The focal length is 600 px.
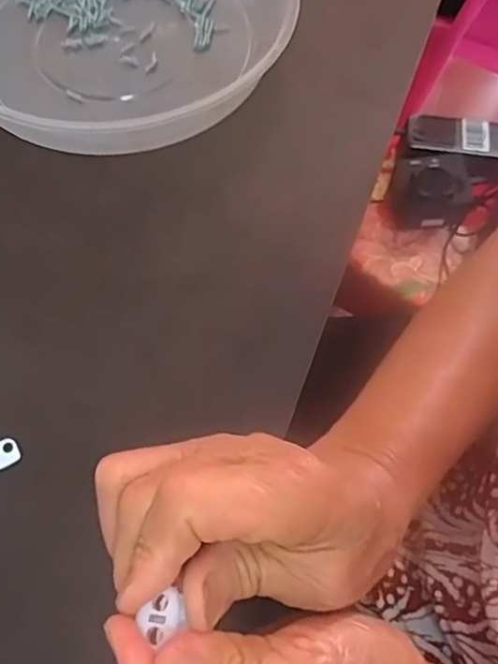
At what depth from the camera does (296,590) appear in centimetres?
20.3

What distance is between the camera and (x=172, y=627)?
0.619 ft

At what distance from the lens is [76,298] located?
0.319 metres

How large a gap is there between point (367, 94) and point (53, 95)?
0.205 meters

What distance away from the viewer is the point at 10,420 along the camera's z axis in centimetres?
28.6

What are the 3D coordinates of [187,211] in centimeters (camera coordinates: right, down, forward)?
(-3.6, -6.9, 34.5)

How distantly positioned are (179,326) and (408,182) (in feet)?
1.551

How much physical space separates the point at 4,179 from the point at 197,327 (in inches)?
6.13

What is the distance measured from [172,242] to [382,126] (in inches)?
6.59

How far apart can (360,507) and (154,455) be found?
0.244ft

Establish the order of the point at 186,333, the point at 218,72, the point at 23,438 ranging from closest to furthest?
the point at 23,438 < the point at 186,333 < the point at 218,72

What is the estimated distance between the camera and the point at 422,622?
0.321 m

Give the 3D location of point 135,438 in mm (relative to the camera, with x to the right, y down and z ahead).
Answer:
(-56, 53, 289)

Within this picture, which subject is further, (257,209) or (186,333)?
(257,209)

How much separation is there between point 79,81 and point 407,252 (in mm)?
461

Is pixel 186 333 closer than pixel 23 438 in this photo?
No

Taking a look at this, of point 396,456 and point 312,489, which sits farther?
point 396,456

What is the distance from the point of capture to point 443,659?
0.312 meters

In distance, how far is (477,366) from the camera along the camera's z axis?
11.21 inches

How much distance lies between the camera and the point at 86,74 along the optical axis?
1.314 feet

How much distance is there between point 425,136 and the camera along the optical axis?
0.757 meters

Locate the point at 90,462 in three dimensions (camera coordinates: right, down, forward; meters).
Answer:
(-0.077, 0.063, 0.282)

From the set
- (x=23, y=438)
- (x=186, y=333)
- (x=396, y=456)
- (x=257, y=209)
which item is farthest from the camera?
(x=257, y=209)
